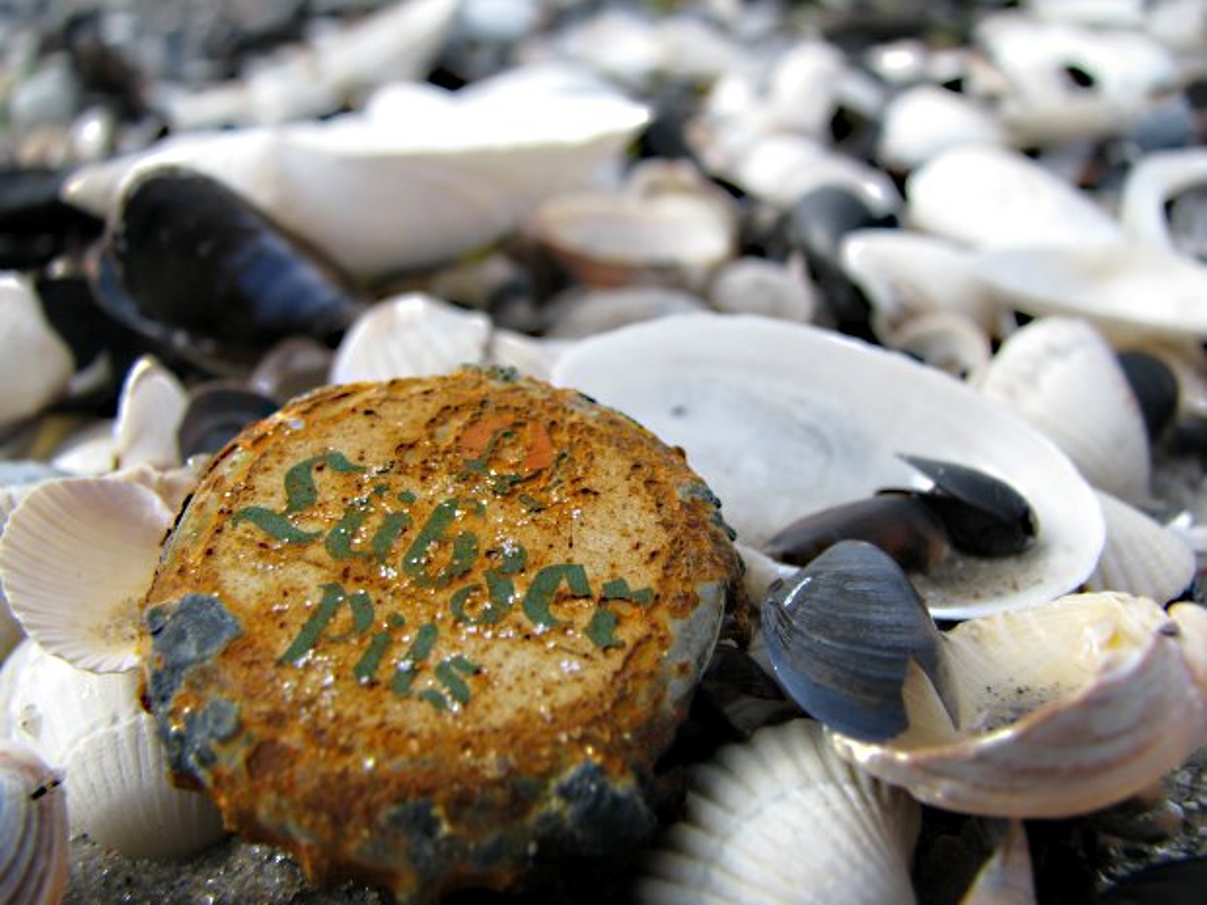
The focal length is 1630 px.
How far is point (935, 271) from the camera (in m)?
0.151
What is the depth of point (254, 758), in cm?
9.0
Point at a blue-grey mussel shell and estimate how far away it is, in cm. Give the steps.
Position in the image: (217, 269)
Opposite edges: (109, 228), (353, 318)
Span in the image = sqrt((353 - 109)^2 + (318 - 228)^2) = 260 px
Physical span ≈ 2.2 cm
Distance = focal length * physical span / span in the image = 1630 * 2.2 / 260 = 13.8 cm
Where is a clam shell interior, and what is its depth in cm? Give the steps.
Position in the image: (838, 440)
Opposite edges: (581, 343), (1098, 542)
Span in the image = sqrt((1098 - 581)^2 + (542 - 343)^2) = 554 px
Physical span ≈ 4.2 cm
Distance = focal length * physical span / span in the image = 1630 * 4.2 / 554 = 12.4 cm
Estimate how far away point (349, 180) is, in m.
0.151
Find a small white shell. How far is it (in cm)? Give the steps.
Position in the image: (403, 168)
Opposite edges: (76, 203), (643, 121)
Span in the image = sqrt((643 - 76)^2 + (203 - 121)^2) = 573 px
Physical span ≈ 5.4 cm
Distance = focal length * physical span / span in the image = 1630 * 5.4 / 573 = 15.4 cm
